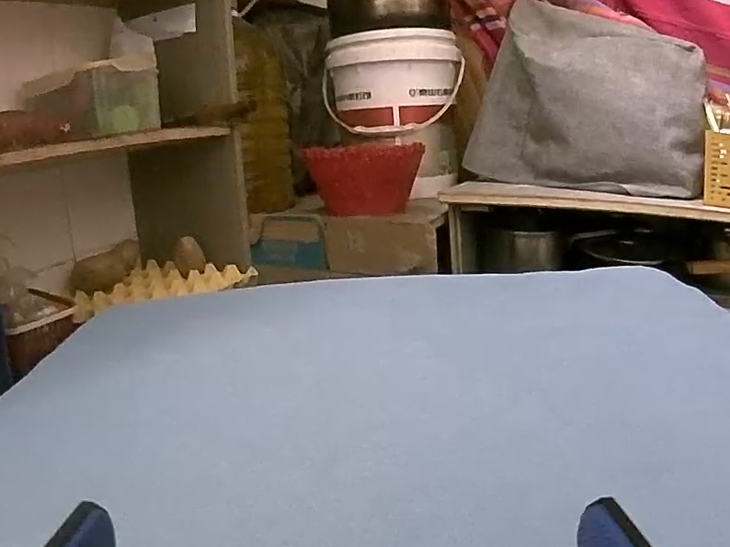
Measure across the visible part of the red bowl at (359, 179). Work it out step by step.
True span: about 17.8 cm
Opposite edges: (314, 180), (413, 178)
Apparent span = sqrt((413 - 314)^2 + (180 - 178)^2) = 99 px
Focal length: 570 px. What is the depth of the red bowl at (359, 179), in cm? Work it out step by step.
Depth = focal length * true span / apparent span = 570 * 17.8 / 99 = 102.5 cm
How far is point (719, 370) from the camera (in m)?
0.38
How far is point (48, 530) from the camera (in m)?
0.28
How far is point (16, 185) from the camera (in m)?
0.81
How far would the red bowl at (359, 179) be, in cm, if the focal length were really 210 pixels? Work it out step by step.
Depth = focal length * true span / apparent span = 210 * 17.8 / 99 = 37.8 cm
